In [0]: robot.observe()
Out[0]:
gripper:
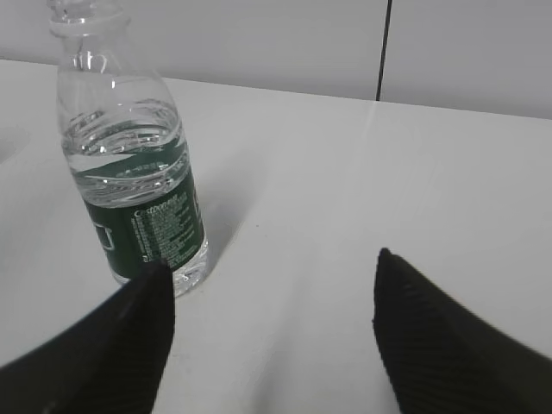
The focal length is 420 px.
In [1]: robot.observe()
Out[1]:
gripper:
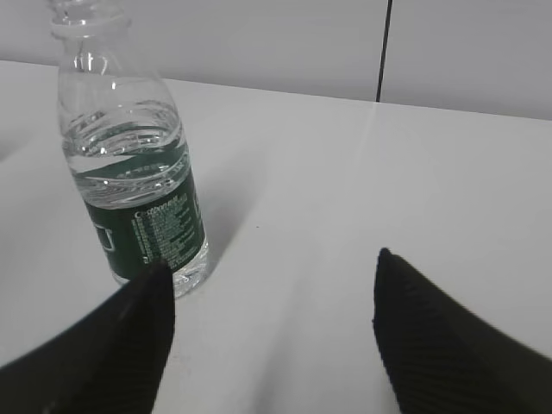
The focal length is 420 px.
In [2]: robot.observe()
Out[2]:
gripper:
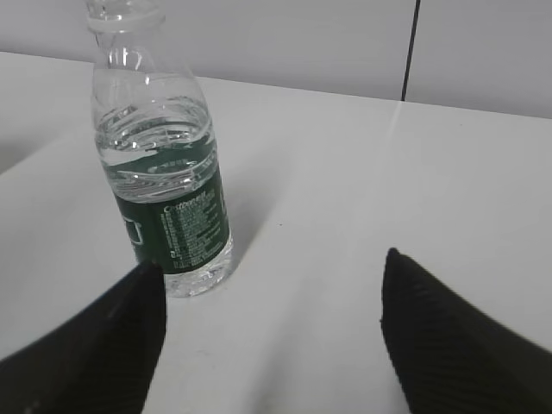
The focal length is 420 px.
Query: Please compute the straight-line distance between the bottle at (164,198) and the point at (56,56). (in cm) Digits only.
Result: 55.5
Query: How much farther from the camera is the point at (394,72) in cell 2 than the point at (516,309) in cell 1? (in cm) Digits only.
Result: 22.2
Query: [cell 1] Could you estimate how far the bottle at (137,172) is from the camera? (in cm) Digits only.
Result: 20.1
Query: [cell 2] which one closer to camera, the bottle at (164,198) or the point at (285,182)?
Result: bottle at (164,198)
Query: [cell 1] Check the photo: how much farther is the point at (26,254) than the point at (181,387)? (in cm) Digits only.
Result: 8.1
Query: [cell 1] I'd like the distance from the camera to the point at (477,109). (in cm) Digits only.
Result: 46.6
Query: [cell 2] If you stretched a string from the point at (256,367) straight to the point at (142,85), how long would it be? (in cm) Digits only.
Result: 15.5
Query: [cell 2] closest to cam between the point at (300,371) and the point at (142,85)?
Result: point at (142,85)
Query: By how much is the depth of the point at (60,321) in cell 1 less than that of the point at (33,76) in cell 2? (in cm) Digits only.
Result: 30.6
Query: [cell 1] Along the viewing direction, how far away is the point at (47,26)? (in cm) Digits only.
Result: 57.8
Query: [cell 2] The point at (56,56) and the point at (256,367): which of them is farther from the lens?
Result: point at (56,56)
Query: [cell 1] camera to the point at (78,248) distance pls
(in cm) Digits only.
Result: 30.5
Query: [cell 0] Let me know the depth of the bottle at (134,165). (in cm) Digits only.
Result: 20.0
